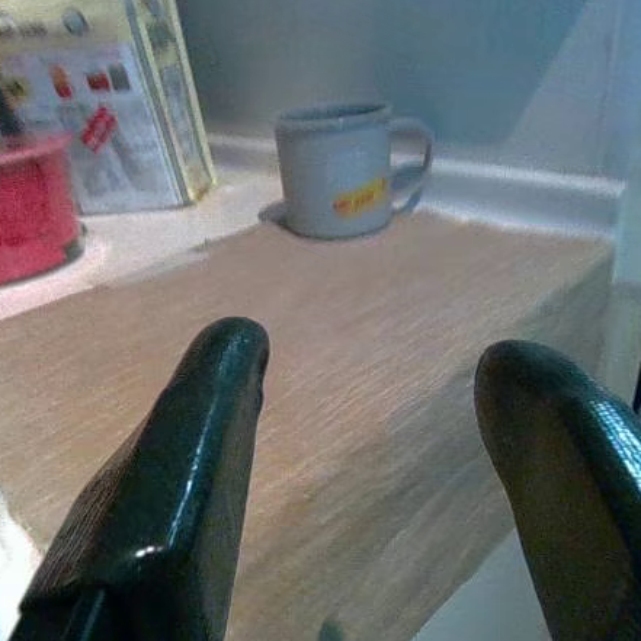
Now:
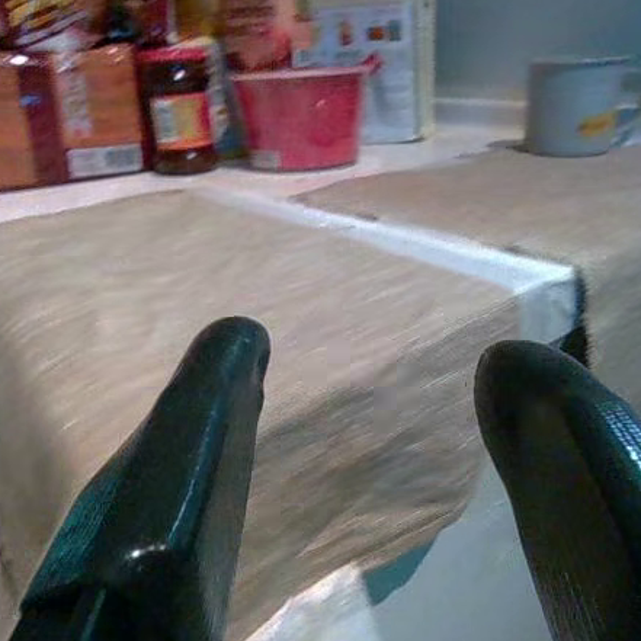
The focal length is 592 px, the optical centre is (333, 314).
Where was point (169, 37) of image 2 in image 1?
out of view
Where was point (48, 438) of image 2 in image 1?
out of view
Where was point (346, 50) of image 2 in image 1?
[68, 103]
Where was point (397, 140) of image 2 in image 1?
[160, 205]
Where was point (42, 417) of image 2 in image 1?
out of view
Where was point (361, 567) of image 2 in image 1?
out of view
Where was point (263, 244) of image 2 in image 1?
out of view
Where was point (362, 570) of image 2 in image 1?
out of view
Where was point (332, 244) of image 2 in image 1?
out of view
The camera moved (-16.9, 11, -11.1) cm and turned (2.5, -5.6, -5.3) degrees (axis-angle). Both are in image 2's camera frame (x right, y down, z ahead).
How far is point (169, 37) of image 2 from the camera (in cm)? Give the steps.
In image 1: out of view, so can't triangulate
Estimated depth ≈ 55.9 cm
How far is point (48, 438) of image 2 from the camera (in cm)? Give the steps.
In image 1: out of view, so can't triangulate
Estimated depth ≈ 18.0 cm
